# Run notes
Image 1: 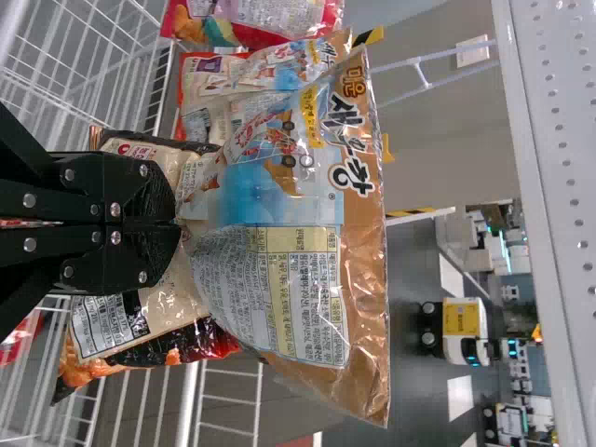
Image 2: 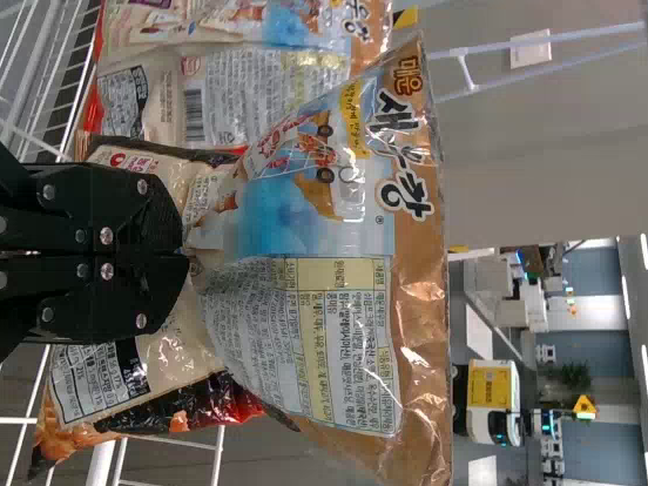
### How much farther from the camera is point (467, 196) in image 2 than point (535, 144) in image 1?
134.5 centimetres

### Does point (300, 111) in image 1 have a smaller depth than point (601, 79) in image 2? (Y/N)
Y

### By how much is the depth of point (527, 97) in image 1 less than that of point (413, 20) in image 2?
140.4 centimetres

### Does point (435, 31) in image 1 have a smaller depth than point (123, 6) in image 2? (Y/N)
N

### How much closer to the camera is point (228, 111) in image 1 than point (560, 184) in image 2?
109.3 centimetres

